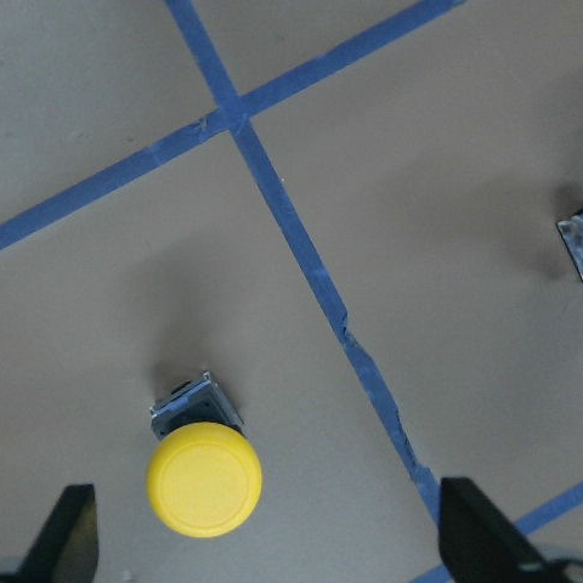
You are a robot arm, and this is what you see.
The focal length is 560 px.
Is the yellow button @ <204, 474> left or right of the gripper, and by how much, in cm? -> 1.8 cm to the left
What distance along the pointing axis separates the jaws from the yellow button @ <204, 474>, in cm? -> 2.3 cm
